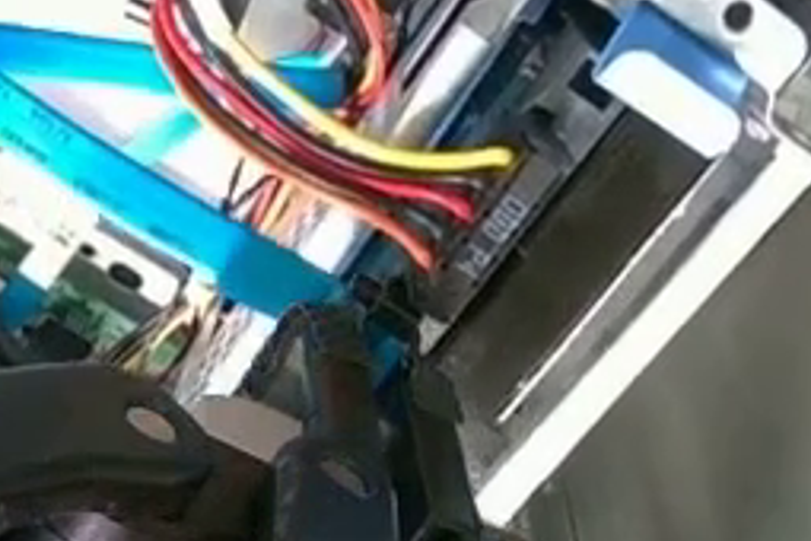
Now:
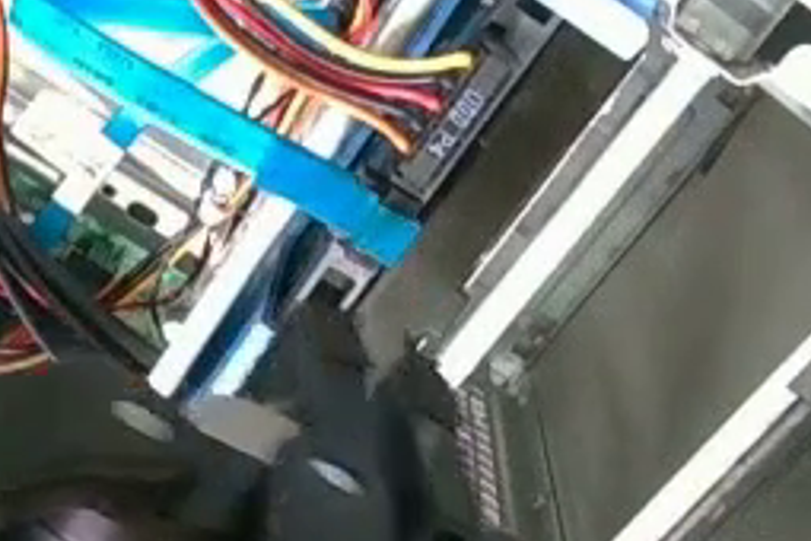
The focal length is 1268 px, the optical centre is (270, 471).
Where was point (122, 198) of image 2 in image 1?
[103, 259]
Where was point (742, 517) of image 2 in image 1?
out of view
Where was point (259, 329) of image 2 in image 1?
hidden
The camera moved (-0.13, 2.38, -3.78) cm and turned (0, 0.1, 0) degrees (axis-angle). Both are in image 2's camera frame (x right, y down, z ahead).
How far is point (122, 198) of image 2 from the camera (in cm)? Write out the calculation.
Match in image 1: (103, 259)
Lens distortion: small
With the camera's turn undone = (103, 259) rotated by (0, -0.1, 0) degrees = (101, 259)
Shift in y = 259 − 198 = 61 px
Pixels from centre = 259 − 471 = -212 px
Depth = (focal length × move down − pixels from centre × move ahead) ÷ shift = (1268 × 2.38 − (-212) × (-3.78)) ÷ 61 = (3017.84 − 801.36) ÷ 61 = 2216.48 ÷ 61 = 36.3 cm
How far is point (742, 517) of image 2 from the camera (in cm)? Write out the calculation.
Match in image 1: out of view, so can't triangulate
Depth by eye ≈ 20.1 cm
